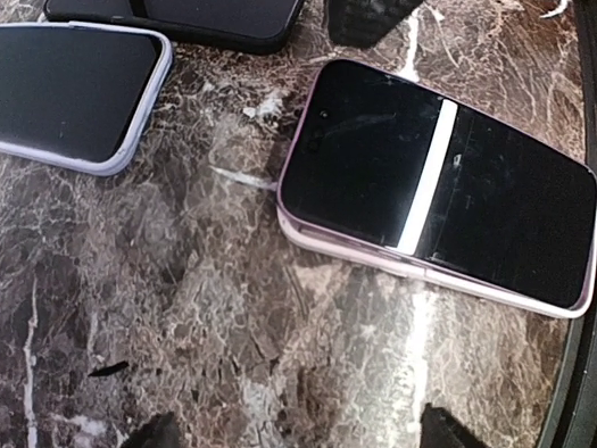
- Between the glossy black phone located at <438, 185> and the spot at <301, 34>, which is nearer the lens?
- the glossy black phone located at <438, 185>
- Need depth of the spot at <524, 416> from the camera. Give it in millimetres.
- approximately 142 mm
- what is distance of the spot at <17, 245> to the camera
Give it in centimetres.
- approximately 15.0 cm
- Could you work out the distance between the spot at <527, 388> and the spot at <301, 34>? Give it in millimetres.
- approximately 201 mm
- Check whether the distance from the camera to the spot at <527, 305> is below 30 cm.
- yes
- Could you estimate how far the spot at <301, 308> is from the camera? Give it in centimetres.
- approximately 15.0 cm
